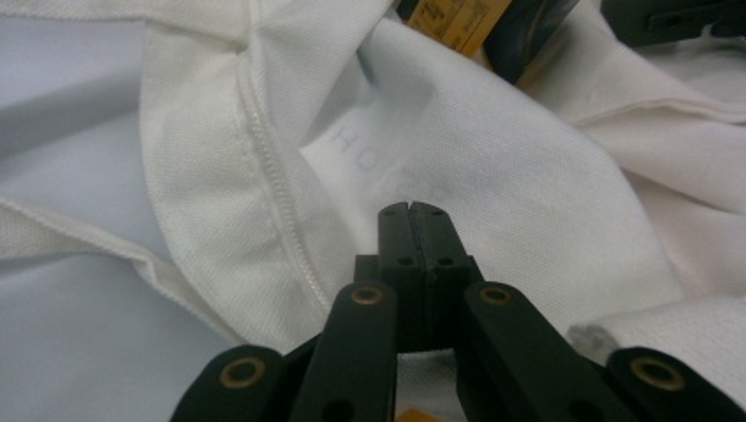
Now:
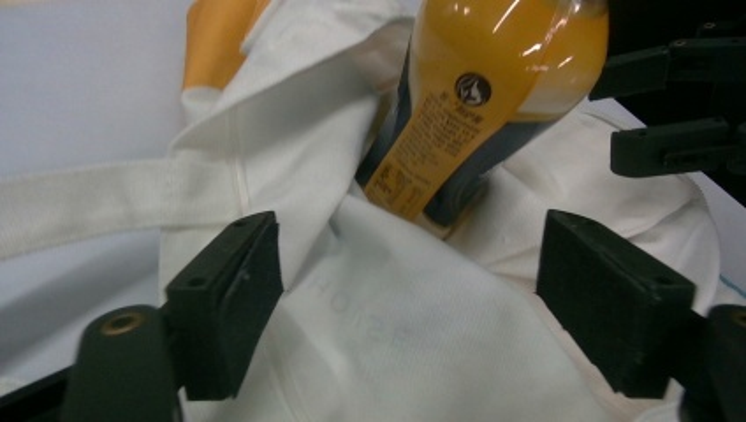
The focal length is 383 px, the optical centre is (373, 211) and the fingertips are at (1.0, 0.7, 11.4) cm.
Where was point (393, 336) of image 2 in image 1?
[428, 195]
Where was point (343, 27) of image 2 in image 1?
out of view
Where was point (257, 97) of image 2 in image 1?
out of view
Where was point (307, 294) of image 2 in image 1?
[328, 148]
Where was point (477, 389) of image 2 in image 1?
[533, 262]
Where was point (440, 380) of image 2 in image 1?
[486, 249]
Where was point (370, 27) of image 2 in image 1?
out of view
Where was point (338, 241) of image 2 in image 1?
[371, 88]
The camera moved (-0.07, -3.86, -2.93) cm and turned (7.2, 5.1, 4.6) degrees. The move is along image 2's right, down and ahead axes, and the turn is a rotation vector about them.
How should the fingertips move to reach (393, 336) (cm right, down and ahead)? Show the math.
Same point in image 1: (428, 195)
Lens distortion: small
With the camera's turn undone = (428, 195) rotated by (-7.2, -5.1, -4.6) degrees = (394, 240)
Shift in y = 240 − 336 = -96 px
Pixels from centre = 240 − 211 = 29 px
Depth = (focal length × move down − pixels from centre × move ahead) ÷ shift = (383 × (-3.86) − 29 × (-2.93)) ÷ (-96) = (-1478.38 − (-84.97)) ÷ (-96) = -1393.41 ÷ (-96) = 14.5 cm
Right of the camera = (x − centre x) × depth ÷ focal length = (393 − 373) × 14.5 ÷ 383 = 0.8 cm
Down from the camera = (y − centre y) × depth ÷ focal length = (336 − 211) × 14.5 ÷ 383 = 4.7 cm
Offset = (right, down, depth) − fingertips = (0.8, 4.7, 14.5) − (1.0, 0.7, 11.4) = (-0.2, 4.0, 3.1) cm
Between the fingers? no
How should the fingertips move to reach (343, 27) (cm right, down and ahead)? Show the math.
Same point in image 1: out of view, so can't triangulate
Depth by eye ≈ 15.8 cm
Right of the camera = (x − centre x) × depth ÷ focal length = (343 − 373) × 15.8 ÷ 383 = -1.2 cm
Down from the camera = (y − centre y) × depth ÷ focal length = (27 − 211) × 15.8 ÷ 383 = -7.6 cm
Offset = (right, down, depth) − fingertips = (-1.2, -7.6, 15.8) − (1.0, 0.7, 11.4) = (-2.2, -8.3, 4.4) cm
Between the fingers? no
